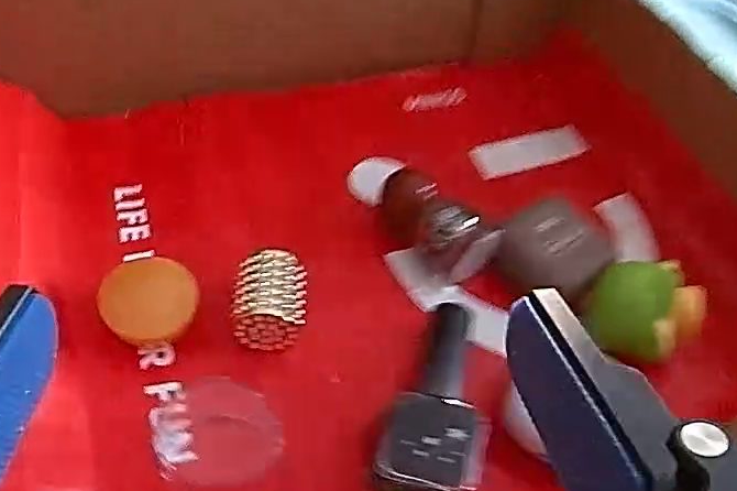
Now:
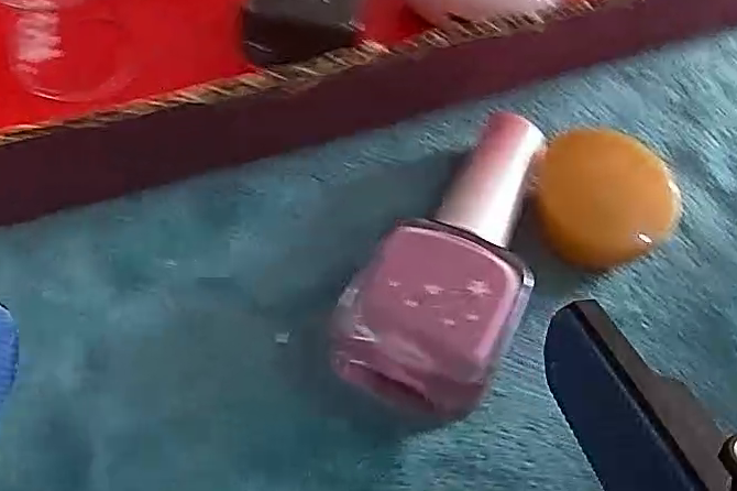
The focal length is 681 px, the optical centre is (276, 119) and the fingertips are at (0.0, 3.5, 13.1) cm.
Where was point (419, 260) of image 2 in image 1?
out of view
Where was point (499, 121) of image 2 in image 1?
out of view
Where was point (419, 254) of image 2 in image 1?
out of view
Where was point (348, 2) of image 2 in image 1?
[467, 459]
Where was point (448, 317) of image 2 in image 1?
out of view
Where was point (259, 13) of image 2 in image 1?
[392, 475]
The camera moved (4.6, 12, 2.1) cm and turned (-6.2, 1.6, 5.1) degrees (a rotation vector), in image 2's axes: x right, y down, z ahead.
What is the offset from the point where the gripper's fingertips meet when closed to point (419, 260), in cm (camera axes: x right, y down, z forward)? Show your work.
Match in image 1: out of view, so can't triangulate
Estimated depth ≈ 14.0 cm
Right of the camera = (x - centre x) * depth / focal length = (419 - 276) * 14.0 / 681 = 2.9 cm
Down from the camera = (y - centre y) * depth / focal length = (260 - 119) * 14.0 / 681 = 2.9 cm
From the fingertips = (right, down, depth) - fingertips = (2.9, 2.9, 14.0) - (0.0, 3.5, 13.1) = (2.9, -0.6, 0.9) cm
Would closing now pinch that exact spot? maybe
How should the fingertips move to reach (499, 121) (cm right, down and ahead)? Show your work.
Match in image 1: out of view, so can't triangulate
Estimated depth ≈ 17.3 cm
Right of the camera ≈ 5.9 cm
Down from the camera ≈ 0.1 cm
From the fingertips = (right, down, depth) - fingertips = (5.9, 0.1, 17.3) - (0.0, 3.5, 13.1) = (5.9, -3.4, 4.2) cm
Would closing now pinch that exact spot? no
